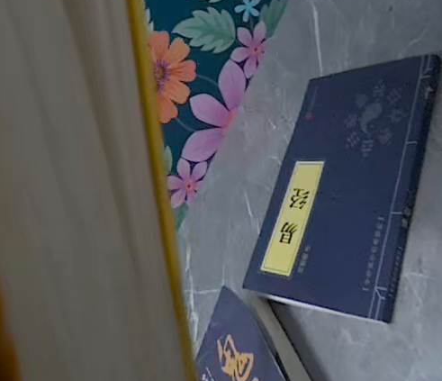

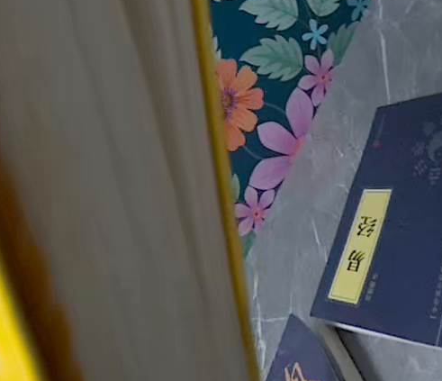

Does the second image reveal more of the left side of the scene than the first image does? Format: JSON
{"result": "yes"}
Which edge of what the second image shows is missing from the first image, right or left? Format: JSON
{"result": "left"}
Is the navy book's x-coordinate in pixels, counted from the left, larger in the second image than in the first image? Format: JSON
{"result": "yes"}
